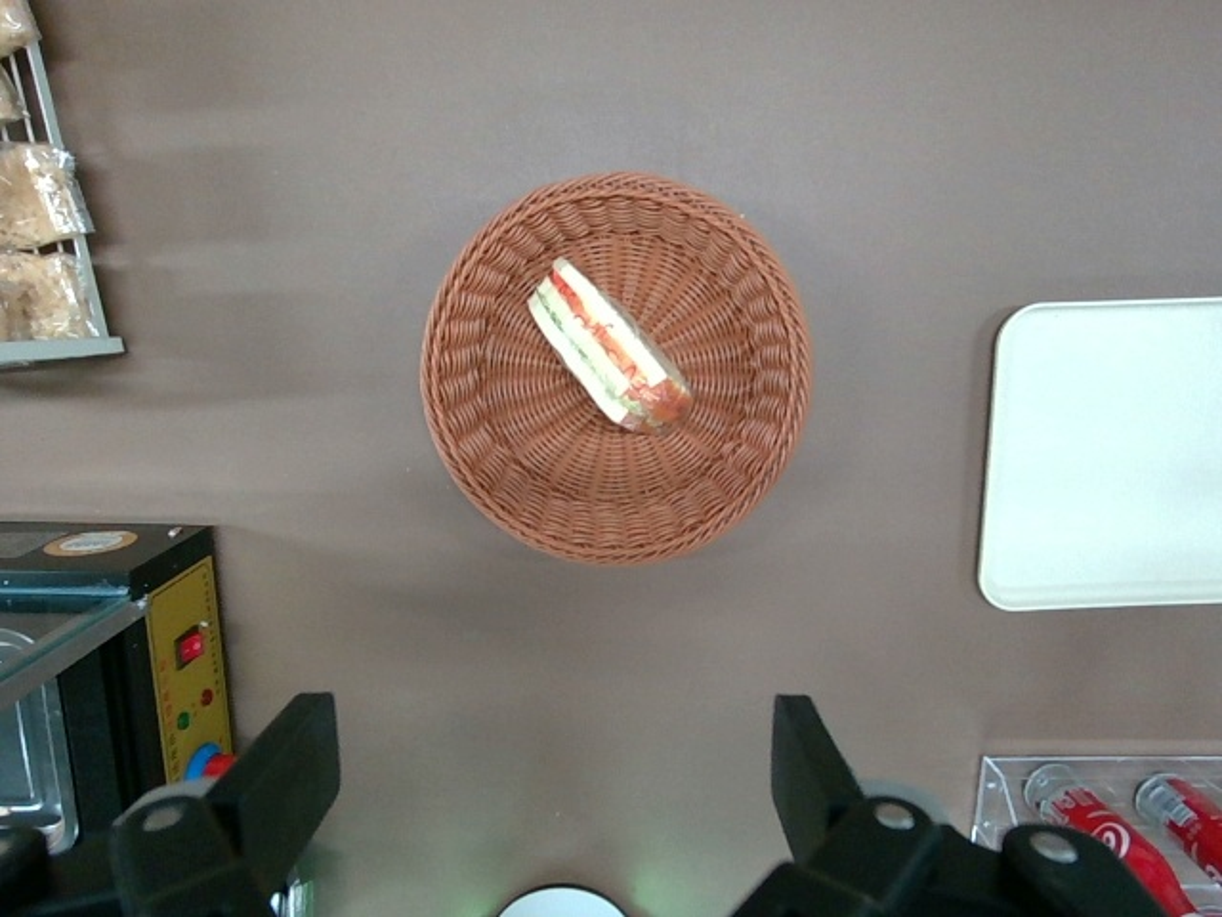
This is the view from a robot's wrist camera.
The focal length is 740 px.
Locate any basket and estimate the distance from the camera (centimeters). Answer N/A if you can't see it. x=499, y=459, 61 cm
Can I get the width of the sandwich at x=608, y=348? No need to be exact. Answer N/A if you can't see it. 6 cm
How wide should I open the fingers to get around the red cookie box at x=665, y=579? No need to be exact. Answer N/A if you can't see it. N/A
